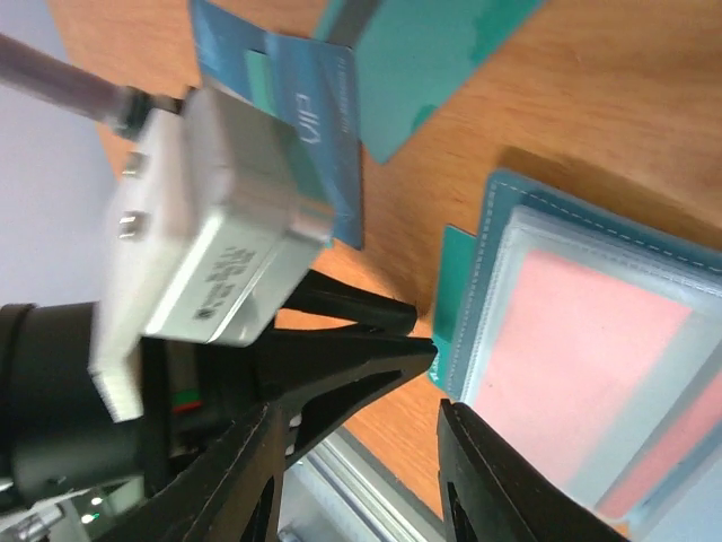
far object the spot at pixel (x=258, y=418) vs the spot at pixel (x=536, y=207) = the spot at pixel (x=536, y=207)
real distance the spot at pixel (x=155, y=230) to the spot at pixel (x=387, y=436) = 227 mm
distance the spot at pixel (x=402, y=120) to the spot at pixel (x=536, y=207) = 56 mm
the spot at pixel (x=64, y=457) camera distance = 117 mm
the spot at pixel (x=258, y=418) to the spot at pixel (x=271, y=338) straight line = 49 mm
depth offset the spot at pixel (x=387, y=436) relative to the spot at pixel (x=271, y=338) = 138 mm
